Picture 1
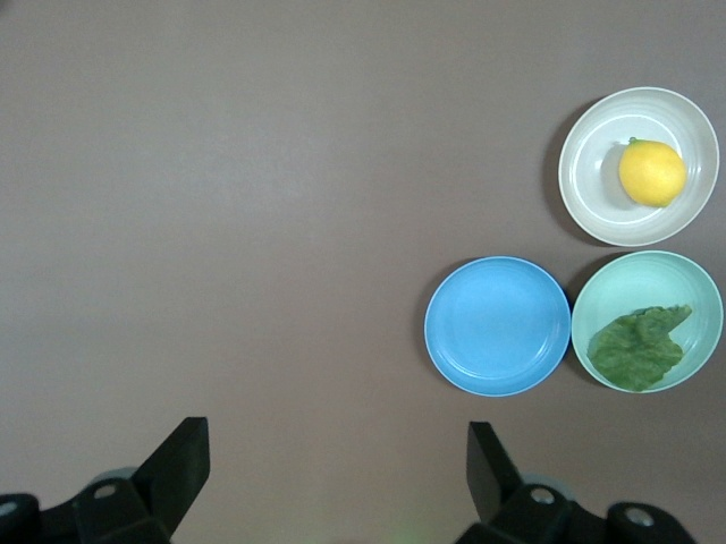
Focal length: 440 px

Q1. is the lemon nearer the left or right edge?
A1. right

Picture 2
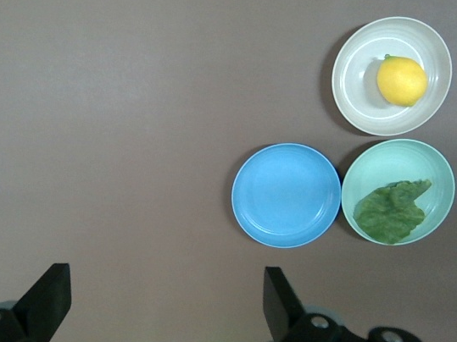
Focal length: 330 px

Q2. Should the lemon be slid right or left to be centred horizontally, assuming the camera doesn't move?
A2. left

